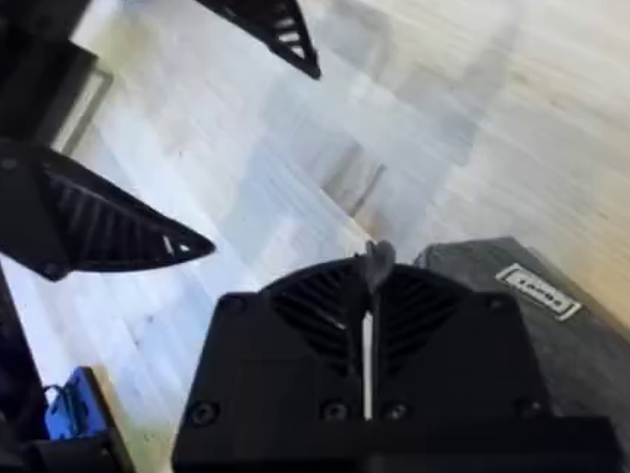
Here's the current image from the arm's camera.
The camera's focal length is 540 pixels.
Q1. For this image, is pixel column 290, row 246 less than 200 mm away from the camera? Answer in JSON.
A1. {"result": false}

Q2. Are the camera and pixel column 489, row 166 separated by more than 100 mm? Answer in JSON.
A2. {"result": true}

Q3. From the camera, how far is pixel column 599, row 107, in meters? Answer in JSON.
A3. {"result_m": 0.305}

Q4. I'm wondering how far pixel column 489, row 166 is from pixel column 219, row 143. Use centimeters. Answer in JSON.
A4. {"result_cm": 27.0}

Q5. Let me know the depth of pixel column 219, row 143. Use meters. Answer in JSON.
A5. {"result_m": 0.513}

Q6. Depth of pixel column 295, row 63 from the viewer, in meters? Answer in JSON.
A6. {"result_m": 0.246}

